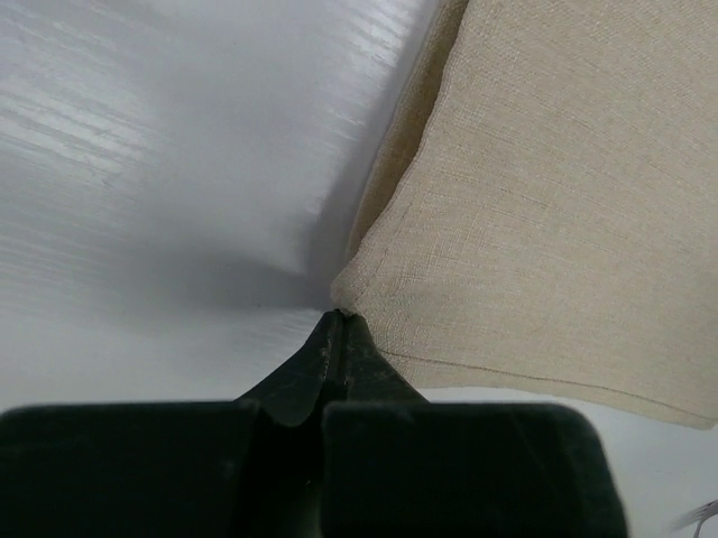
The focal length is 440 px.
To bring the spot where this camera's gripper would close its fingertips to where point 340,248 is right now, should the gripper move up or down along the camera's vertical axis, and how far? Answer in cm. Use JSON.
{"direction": "up", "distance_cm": 2.5}

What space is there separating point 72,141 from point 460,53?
107mm

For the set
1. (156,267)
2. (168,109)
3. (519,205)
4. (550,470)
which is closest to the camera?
(550,470)

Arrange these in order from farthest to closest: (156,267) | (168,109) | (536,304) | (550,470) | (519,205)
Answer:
(536,304), (519,205), (156,267), (168,109), (550,470)

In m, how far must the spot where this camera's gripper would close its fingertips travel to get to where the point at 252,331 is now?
0.03

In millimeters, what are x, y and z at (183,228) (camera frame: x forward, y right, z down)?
(130, -53, -14)

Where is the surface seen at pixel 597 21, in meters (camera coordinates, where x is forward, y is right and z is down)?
(0.130, 0.070, -0.076)

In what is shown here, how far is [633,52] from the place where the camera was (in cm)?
13.8

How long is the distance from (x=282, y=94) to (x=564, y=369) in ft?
0.58

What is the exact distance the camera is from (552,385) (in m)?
0.21

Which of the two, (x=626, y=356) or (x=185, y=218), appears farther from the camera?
(x=626, y=356)

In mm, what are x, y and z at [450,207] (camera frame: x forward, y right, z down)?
(148, 30, -23)

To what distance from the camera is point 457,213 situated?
14.9 centimetres

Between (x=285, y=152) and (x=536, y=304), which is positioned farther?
(x=536, y=304)

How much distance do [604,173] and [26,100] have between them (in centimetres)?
17.7

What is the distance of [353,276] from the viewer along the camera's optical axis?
5.93 inches

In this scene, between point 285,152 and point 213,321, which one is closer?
point 285,152

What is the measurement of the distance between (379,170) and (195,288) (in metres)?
0.07

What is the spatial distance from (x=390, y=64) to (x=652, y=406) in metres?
0.24

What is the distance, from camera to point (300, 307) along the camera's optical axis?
0.508 feet

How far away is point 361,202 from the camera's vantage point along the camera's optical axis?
0.14 metres

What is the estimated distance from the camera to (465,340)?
7.06 inches

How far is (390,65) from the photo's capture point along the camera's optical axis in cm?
12.2

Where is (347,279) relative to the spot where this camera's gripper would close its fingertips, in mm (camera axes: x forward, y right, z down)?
(2, 1, -15)

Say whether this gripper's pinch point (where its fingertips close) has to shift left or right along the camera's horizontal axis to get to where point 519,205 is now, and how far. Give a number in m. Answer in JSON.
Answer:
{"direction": "right", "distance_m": 0.062}

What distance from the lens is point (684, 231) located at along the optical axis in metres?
0.18

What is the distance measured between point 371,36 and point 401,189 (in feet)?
0.15
